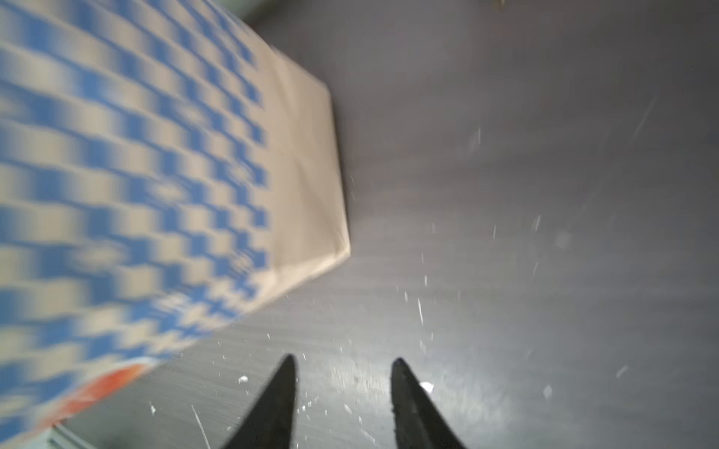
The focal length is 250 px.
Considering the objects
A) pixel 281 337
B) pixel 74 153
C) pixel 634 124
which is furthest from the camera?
pixel 281 337

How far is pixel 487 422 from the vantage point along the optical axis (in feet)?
0.606

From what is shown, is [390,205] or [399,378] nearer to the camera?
[399,378]

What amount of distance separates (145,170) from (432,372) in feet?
0.739

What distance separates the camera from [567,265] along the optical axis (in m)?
0.167

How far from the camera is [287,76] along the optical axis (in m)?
0.183

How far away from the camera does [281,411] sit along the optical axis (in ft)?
0.230

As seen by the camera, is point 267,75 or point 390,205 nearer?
point 267,75

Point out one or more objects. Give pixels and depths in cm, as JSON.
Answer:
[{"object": "bag", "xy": [136, 175], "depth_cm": 10.2}]

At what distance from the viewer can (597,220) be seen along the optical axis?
0.161m

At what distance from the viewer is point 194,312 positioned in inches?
4.80

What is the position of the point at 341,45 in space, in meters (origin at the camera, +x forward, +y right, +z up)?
(0.252, -0.003, 0.170)

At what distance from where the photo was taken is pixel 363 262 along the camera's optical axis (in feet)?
0.766

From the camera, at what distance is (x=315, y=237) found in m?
0.193

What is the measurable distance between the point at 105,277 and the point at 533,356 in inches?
9.53

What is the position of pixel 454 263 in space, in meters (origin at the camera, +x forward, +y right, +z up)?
(0.199, 0.087, -0.028)

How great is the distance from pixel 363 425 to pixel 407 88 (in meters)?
0.284

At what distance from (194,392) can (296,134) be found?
35.0 cm
